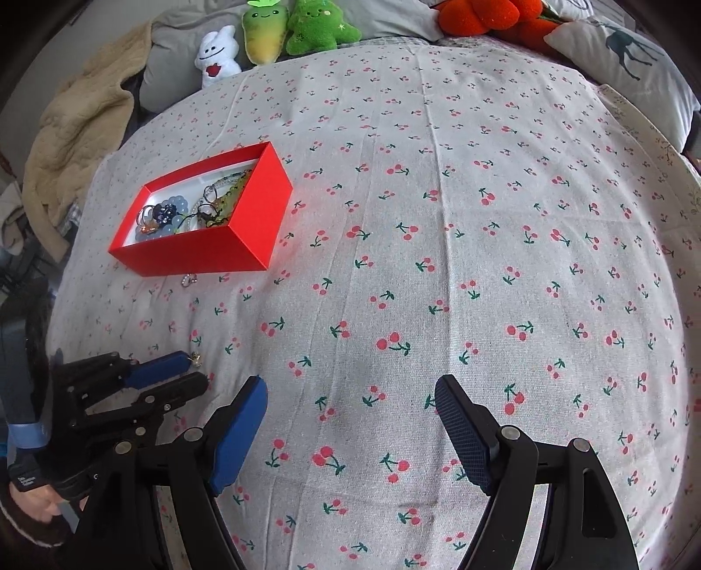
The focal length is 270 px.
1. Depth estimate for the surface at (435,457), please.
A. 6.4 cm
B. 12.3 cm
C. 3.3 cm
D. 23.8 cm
B
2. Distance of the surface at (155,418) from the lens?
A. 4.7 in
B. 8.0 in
A
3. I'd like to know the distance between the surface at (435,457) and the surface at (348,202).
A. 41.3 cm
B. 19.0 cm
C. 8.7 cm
B
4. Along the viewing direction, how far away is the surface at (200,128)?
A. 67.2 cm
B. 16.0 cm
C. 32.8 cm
C
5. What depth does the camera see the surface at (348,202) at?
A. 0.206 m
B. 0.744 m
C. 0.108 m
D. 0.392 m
A
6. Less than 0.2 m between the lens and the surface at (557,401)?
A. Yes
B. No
A
